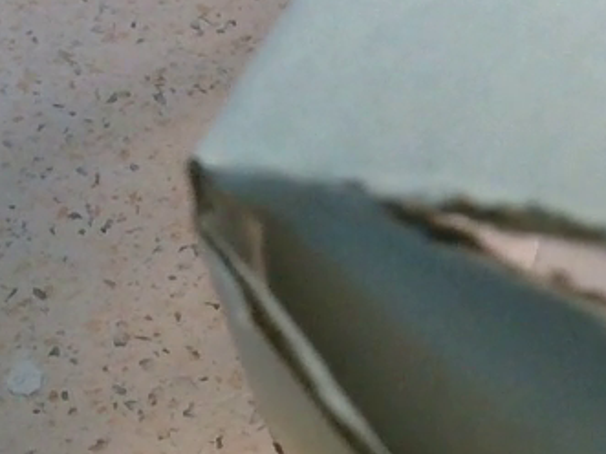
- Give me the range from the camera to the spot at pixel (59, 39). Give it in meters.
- The spot at pixel (59, 39) sits about 0.208 m away.
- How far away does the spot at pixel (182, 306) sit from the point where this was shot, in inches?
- Close to 6.7 in.
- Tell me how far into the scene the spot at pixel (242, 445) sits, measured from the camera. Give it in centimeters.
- Roughly 15.3 cm.
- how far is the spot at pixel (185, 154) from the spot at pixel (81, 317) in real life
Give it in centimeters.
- Estimated: 5.0 cm.
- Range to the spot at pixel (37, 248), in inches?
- Depth: 6.9 in.
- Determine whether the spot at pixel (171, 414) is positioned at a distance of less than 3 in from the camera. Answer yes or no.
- no
